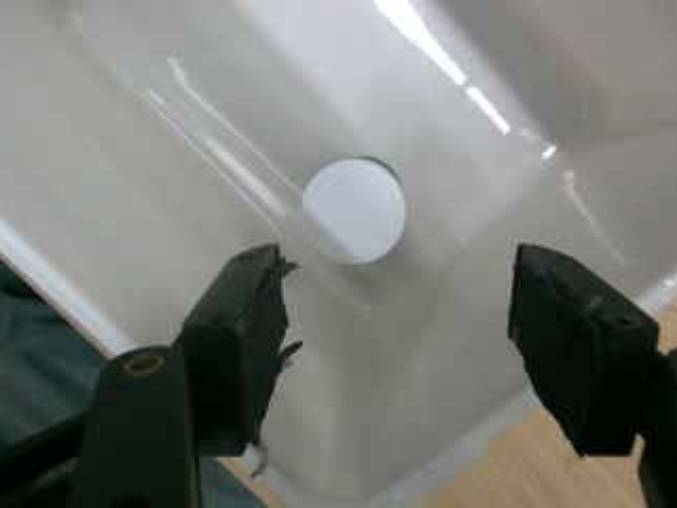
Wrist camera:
Which is nearest the camera out of the surface at column 422, row 451 and the point at column 356, row 208?

The surface at column 422, row 451.

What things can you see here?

A white round object, a pale glossy tray, two black gripper fingers, a light wooden surface and some dark fabric.

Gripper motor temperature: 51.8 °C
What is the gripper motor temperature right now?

51.8 °C

What's the depth to the surface at column 238, row 100? Round it.

22 centimeters.

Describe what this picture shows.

A gripper with two worn black fingers is held over a shiny, pale tray that has a round white object in it, with a light wooden surface underneath.

